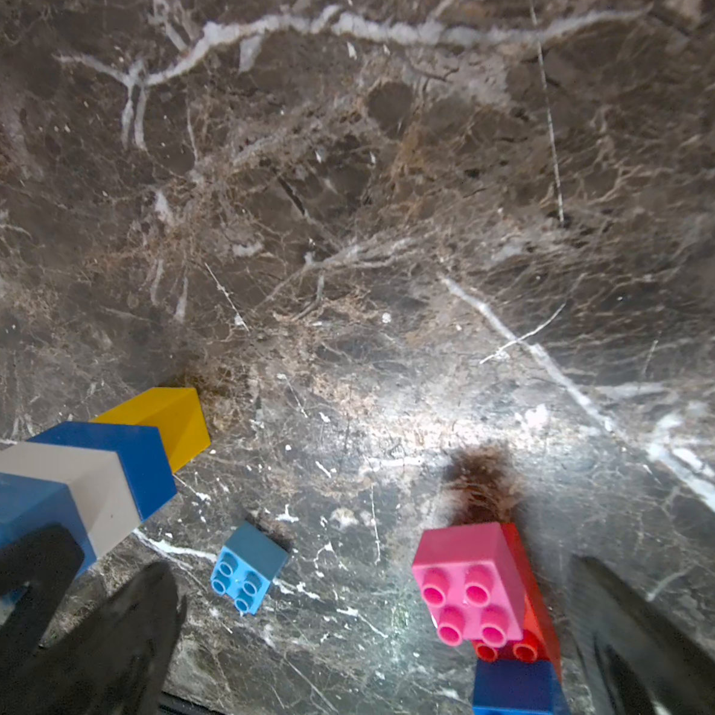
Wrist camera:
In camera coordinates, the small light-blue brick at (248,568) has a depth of 9 inches.
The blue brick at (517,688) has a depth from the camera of 6 inches.
